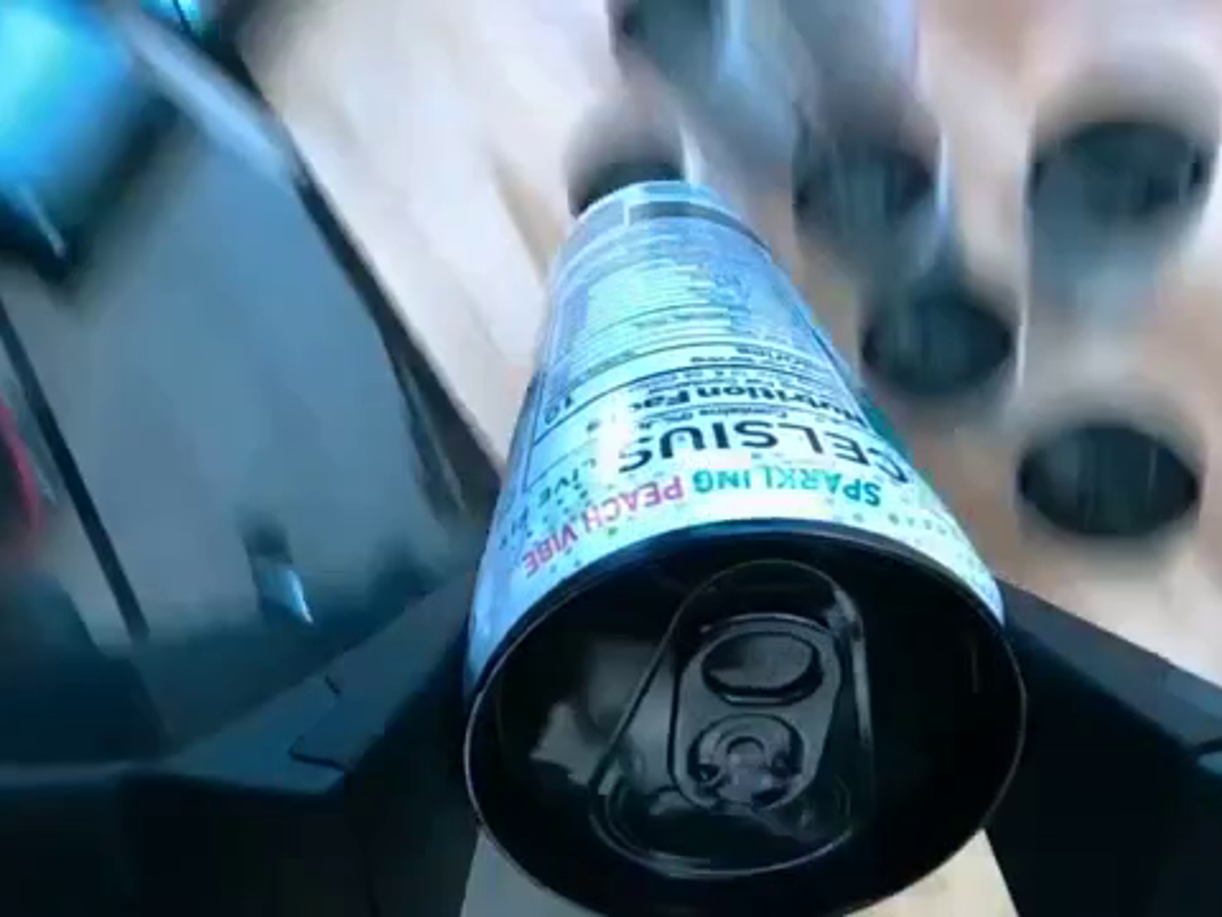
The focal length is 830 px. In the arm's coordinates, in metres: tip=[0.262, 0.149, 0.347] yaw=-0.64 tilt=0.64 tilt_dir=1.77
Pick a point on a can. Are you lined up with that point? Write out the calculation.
Can: pixel (744, 696)
Going straight down, the gripper lands at: (723, 597)
Gap right in the picture ≈ 0.012 m
Gap up in the picture ≈ -0.006 m
Picture right, in the arm's axes = (cos(yaw), sin(yaw)) = (cos(-0.64), sin(-0.64)) = (0.802, -0.597)
Picture up, in the arm's axes = (-sin(yaw), cos(yaw)) = (0.597, 0.802)
Move = gap right × picture right + gap up × picture up = 0.012 × (0.802, -0.597) + (-0.006) × (0.597, 0.802) = (0.006, -0.012) m
Goal = tip + move = (0.262, 0.149) + (0.006, -0.012) = (0.268, 0.137) m
Distance to move = √(0.006² + (-0.012)²) = 0.013 m
Lined up (within 0.02 m)? 0.013 < 0.02, so yes
